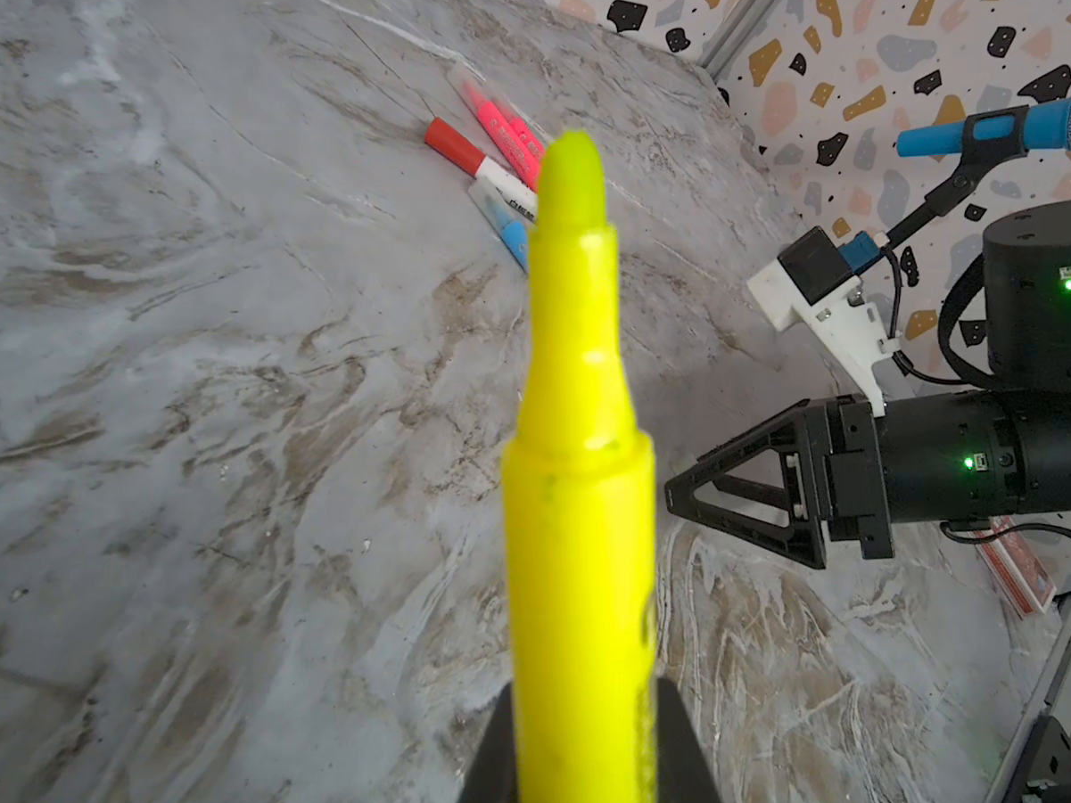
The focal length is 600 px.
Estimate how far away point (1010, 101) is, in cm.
61.4
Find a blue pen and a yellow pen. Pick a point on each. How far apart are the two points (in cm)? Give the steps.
Blue pen: pixel (481, 200), depth ~ 38.6 cm
Yellow pen: pixel (613, 802), depth ~ 5.5 cm
Difference in the image plane ~ 16.0 cm
Depth difference = 38.6 - 5.5 = 33.1 cm
Distance = sqrt(difference in the image plane**2 + depth difference**2) = sqrt(16.0**2 + 33.1**2) = 36.8 cm
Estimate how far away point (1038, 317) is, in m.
0.239
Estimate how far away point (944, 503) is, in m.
0.275
